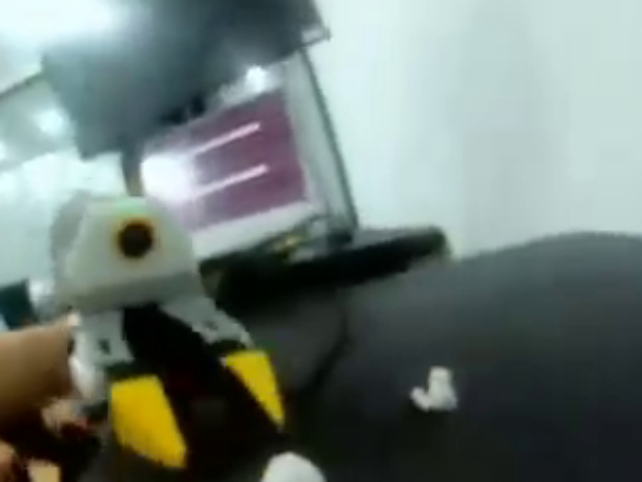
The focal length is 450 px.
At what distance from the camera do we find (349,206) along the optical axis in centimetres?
250.9

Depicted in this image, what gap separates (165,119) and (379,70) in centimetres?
94.7

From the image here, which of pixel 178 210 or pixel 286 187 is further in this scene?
pixel 178 210

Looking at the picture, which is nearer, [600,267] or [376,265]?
[600,267]

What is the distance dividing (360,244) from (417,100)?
49.1 cm

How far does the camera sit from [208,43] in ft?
2.34

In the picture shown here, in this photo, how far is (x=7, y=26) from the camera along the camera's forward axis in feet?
7.09

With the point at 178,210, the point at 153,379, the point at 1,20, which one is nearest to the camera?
the point at 153,379

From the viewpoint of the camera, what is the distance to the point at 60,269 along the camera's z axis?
0.23 meters

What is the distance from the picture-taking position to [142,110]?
2.694ft

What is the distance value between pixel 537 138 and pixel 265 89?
1.740ft

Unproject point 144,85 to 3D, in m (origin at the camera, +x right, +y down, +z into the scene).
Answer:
(-0.326, -0.321, 0.801)

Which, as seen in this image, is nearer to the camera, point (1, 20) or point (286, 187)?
point (286, 187)

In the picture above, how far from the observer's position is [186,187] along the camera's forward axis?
853mm

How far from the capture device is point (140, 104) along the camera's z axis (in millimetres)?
819

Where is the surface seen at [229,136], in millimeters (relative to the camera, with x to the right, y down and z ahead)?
(-162, -198, 808)

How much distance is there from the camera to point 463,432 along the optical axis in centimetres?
19.4

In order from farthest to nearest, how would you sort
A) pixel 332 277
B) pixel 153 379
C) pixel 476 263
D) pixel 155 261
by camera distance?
pixel 332 277
pixel 476 263
pixel 155 261
pixel 153 379

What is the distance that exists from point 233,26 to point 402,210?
1225 millimetres

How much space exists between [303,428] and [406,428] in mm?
61

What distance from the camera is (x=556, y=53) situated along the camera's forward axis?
654 millimetres

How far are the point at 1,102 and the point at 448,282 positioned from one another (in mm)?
3293

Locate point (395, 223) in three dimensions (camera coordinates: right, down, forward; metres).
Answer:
(0.325, -0.084, 1.928)
